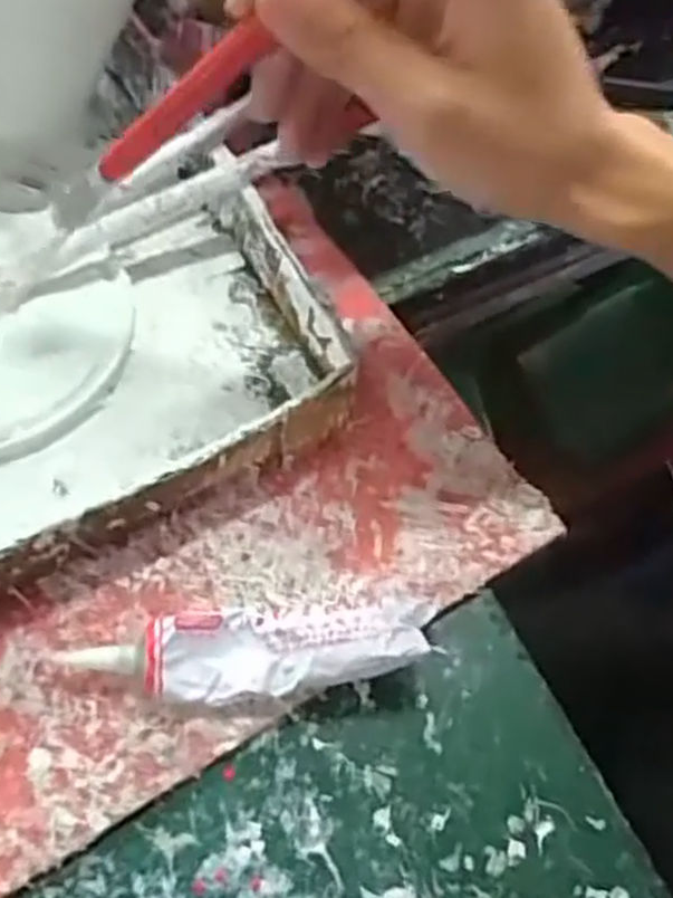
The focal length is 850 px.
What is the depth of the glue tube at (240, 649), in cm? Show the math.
Edge pixels: (53, 663), (423, 633)
Actual size ≈ 13.1 cm
Apparent size = √((423 - 53)² + (663 - 633)²) = 371 px
Distance from the camera = focal length · actual size / apparent size = 850 · 13.1 / 371 = 30.0 cm
